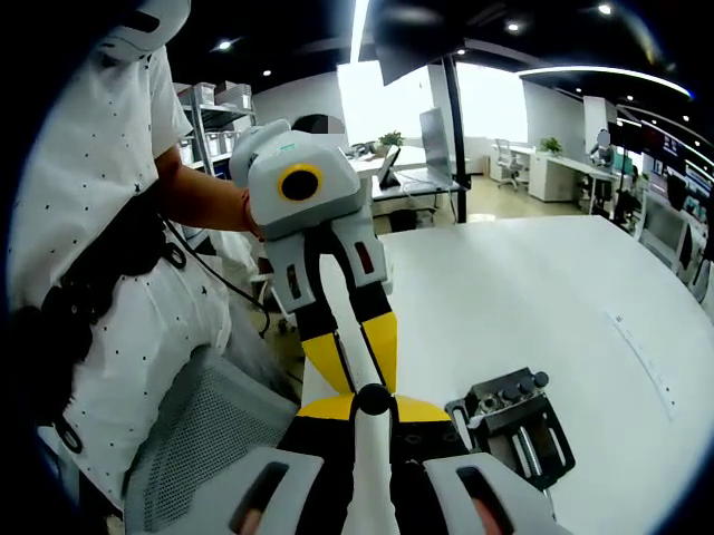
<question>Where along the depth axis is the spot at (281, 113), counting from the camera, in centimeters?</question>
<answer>About 327.3 cm from the camera.</answer>
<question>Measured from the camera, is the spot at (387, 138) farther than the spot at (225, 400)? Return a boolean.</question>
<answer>True</answer>
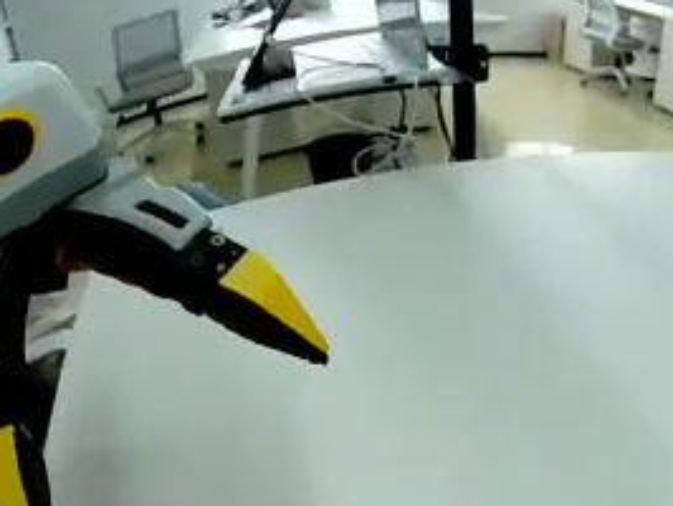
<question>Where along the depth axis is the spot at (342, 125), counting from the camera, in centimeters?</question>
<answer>About 259.6 cm from the camera.</answer>
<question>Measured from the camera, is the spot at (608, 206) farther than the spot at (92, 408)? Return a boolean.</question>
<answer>True</answer>
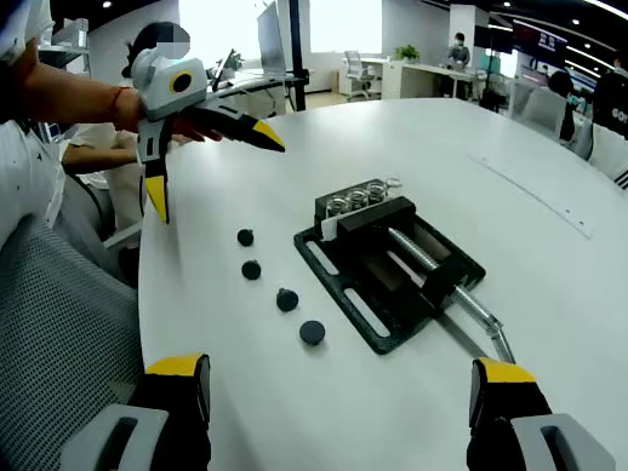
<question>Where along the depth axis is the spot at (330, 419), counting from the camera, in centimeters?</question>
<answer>About 14.0 cm from the camera.</answer>
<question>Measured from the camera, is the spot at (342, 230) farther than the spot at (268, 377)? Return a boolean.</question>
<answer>True</answer>
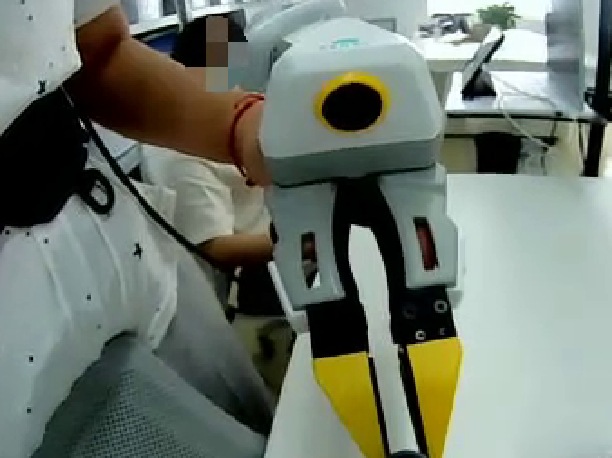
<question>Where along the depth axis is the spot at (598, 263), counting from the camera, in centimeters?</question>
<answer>About 36.8 cm from the camera.</answer>
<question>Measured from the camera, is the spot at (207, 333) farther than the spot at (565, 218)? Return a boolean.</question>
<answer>False</answer>
